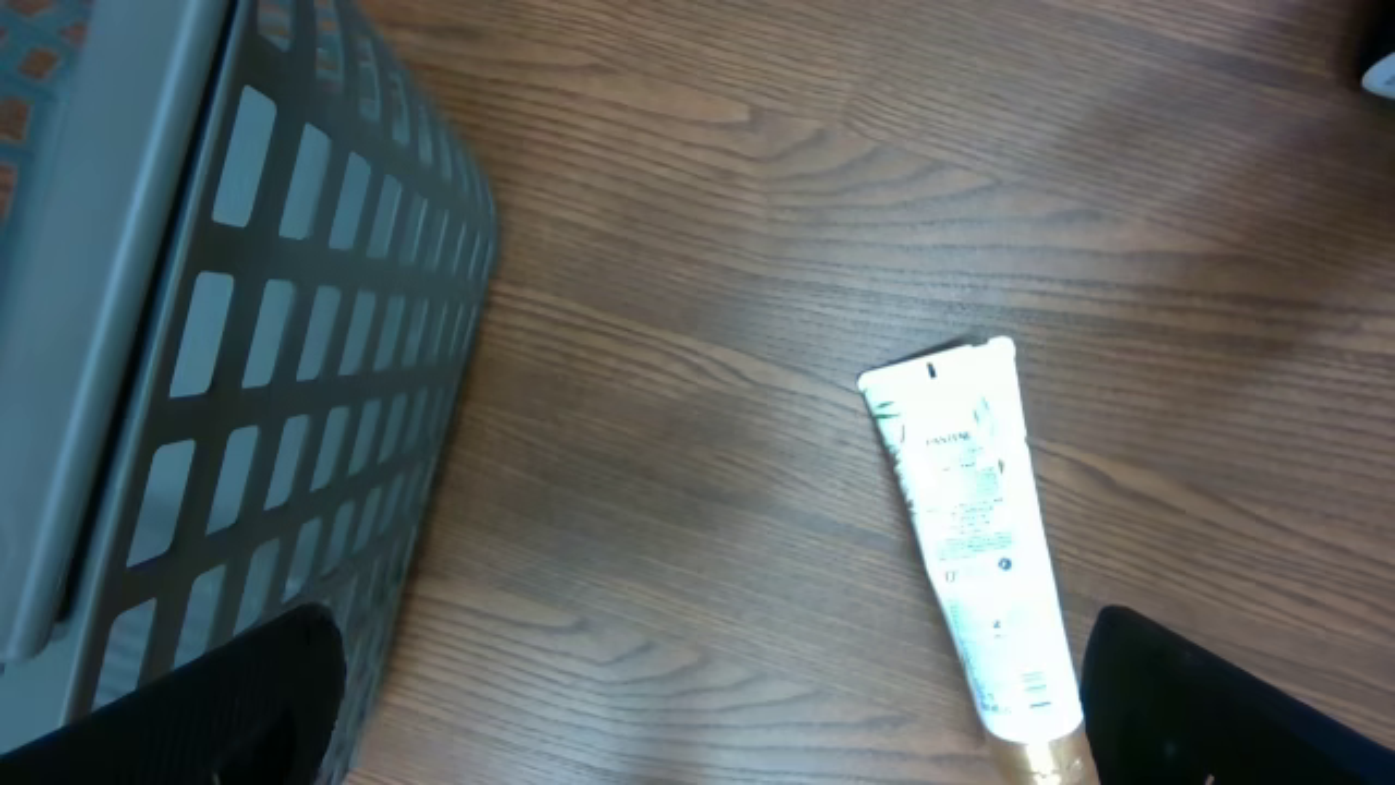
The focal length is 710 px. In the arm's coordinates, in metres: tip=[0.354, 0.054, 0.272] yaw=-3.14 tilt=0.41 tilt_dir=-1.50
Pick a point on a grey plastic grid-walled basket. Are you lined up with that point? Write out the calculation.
Grey plastic grid-walled basket: at (308, 295)
Spot straight below the gripper: (714, 436)
Offset right in the image ≈ -0.101 m
Offset up in the image ≈ 0.054 m
Image right, in the arm's axes = (cos(yaw), sin(yaw)) = (cos(-3.14), sin(-3.14)) = (-1.000, -0.002)
Image up, in the arm's axes = (-sin(yaw), cos(yaw)) = (0.002, -1.000)
Move = offset right × image right + offset up × image up = -0.101 × (-1.000, -0.002) + 0.054 × (0.002, -1.000) = (0.101, -0.054) m
Target = tip + move = (0.354, 0.054) + (0.101, -0.054) = (0.455, 0.000) m
Distance to move = √(0.101² + (-0.054)²) = 0.115 m
Lined up (within 0.02 m)? 0.115 ≥ 0.02, so no
